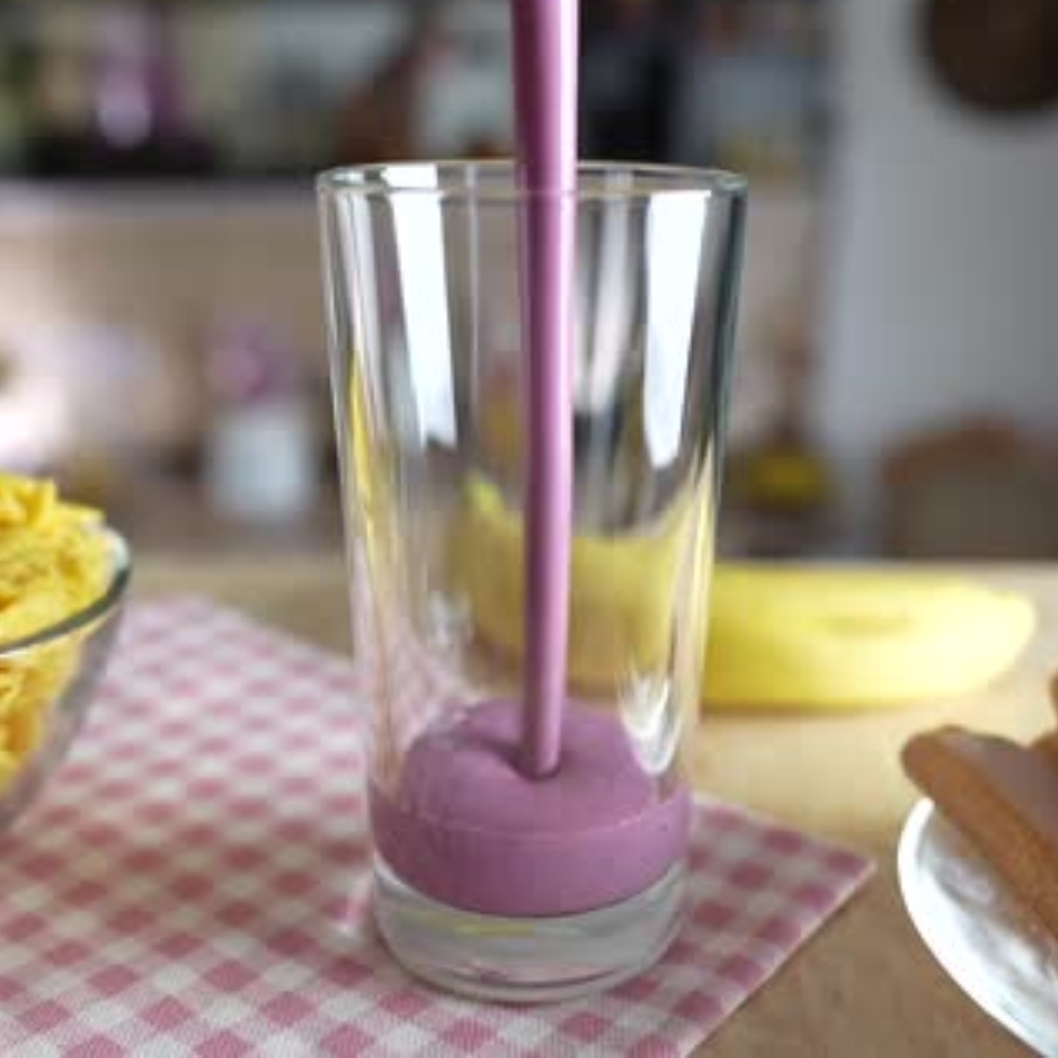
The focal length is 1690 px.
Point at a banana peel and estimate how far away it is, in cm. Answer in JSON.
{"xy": [745, 615], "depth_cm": 41.1}
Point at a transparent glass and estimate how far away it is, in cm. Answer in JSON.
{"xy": [472, 539], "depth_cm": 32.1}
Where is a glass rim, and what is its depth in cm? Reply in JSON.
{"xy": [512, 188], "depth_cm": 27.9}
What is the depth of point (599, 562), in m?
0.316
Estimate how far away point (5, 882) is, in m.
0.325
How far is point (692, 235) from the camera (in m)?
0.283
